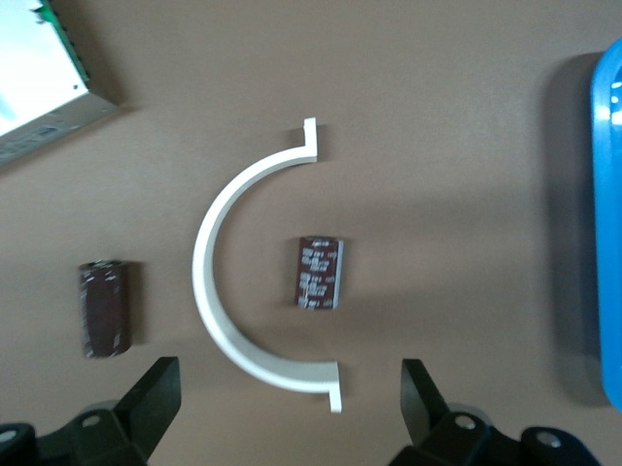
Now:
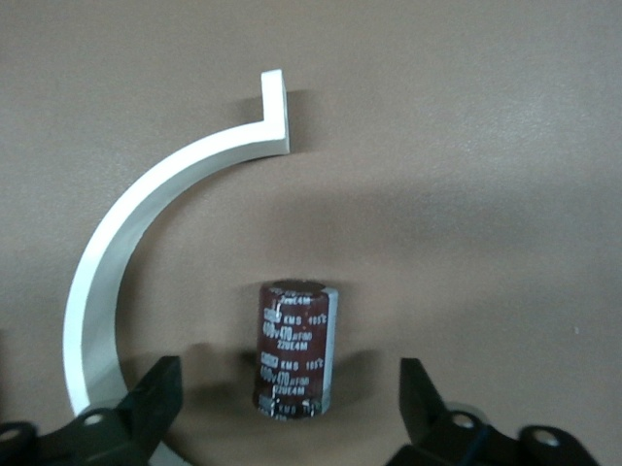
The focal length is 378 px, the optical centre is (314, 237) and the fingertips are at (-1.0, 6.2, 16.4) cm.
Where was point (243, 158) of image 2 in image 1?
[290, 165]
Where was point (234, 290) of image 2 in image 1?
[283, 241]
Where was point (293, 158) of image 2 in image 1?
[319, 164]
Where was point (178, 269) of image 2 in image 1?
[250, 228]
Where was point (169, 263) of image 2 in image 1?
[244, 224]
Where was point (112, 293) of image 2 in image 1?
[213, 241]
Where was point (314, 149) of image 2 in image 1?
[331, 159]
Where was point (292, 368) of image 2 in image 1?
[318, 280]
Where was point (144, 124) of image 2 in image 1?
[231, 144]
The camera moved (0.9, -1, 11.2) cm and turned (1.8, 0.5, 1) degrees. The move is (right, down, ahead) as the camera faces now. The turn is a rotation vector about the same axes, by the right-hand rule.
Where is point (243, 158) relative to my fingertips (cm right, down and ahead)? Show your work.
In image 1: (290, 165)
Lens distortion: small
With the camera's turn undone = (290, 165) rotated by (-1.8, -0.5, -1) degrees = (286, 178)
Shift in x = 286 - 243 = 43 px
Pixels from centre = 286 - 314 = -28 px
Depth = (focal length * move right - pixels from centre * move ahead) / shift = (378 * 0.9 - (-28) * 11.2) / 43 = (340.2 - (-313.6)) / 43 = 653.8 / 43 = 15.2 cm
Right of the camera = (x - centre x) * depth / focal length = (243 - 314) * 15.2 / 378 = -2.9 cm
Down from the camera = (y - centre y) * depth / focal length = (158 - 237) * 15.2 / 378 = -3.2 cm
From the fingertips = (right, down, depth) - fingertips = (-2.9, -3.2, 15.2) - (-1.0, 6.2, 16.4) = (-1.9, -9.4, -1.2) cm
Between the fingers? no
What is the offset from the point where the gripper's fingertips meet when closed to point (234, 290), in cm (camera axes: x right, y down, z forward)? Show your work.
In image 1: (283, 241)
Lens distortion: small
With the camera's turn undone = (283, 241) rotated by (-1.8, -0.5, -1) degrees = (280, 253)
Shift in x = 280 - 234 = 46 px
Pixels from centre = 280 - 314 = -34 px
Depth = (focal length * move right - pixels from centre * move ahead) / shift = (378 * 0.9 - (-34) * 11.2) / 46 = (340.2 - (-380.8)) / 46 = 721 / 46 = 15.7 cm
Right of the camera = (x - centre x) * depth / focal length = (234 - 314) * 15.7 / 378 = -3.3 cm
Down from the camera = (y - centre y) * depth / focal length = (290 - 237) * 15.7 / 378 = 2.2 cm
From the fingertips = (right, down, depth) - fingertips = (-3.3, 2.2, 15.7) - (-1.0, 6.2, 16.4) = (-2.3, -4.0, -0.7) cm
Between the fingers? no
